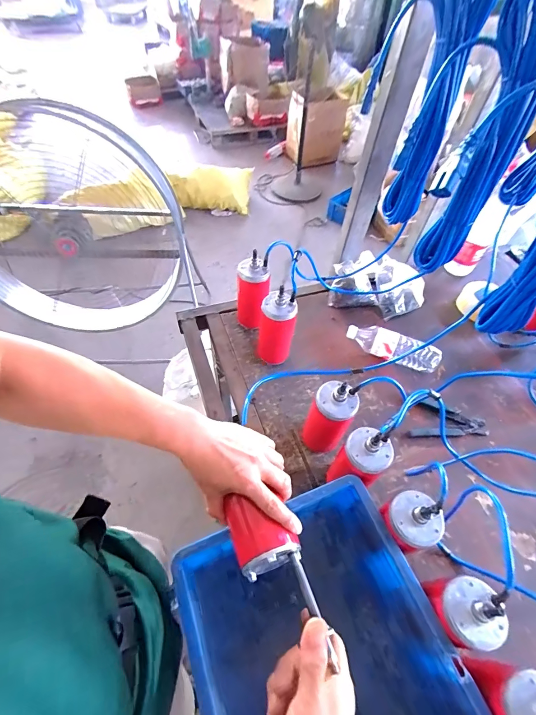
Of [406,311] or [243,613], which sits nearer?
[243,613]

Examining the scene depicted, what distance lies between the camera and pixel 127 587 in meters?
0.388

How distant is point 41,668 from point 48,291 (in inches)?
70.13

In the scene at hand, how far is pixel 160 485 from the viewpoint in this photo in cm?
137.8

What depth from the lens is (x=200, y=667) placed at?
0.380 metres

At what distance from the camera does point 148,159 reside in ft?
3.803

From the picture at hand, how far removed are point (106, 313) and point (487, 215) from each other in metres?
1.530

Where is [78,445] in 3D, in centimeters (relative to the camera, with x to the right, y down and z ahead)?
(-80.0, 37.3, 141.8)

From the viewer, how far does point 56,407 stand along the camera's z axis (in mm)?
371

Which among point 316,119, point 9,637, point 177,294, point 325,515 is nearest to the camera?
point 9,637

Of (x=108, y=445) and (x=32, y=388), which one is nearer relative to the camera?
(x=32, y=388)

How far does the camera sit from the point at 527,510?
2.089 ft

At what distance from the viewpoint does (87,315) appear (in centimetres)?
156.4

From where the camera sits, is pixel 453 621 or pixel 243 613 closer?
pixel 453 621

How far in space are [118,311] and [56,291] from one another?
0.356 meters

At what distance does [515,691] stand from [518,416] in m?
0.554

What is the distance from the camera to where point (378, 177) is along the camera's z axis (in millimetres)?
734

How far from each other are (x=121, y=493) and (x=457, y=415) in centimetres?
125.3

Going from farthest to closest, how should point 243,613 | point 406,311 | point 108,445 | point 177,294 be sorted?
point 177,294, point 108,445, point 406,311, point 243,613

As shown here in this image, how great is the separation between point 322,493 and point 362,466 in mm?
74

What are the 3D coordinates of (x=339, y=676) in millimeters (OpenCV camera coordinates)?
(71, 315, 324)

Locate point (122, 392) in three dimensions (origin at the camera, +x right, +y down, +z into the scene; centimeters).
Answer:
(-16.6, 4.0, 38.3)

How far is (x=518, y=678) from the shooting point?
1.214 feet
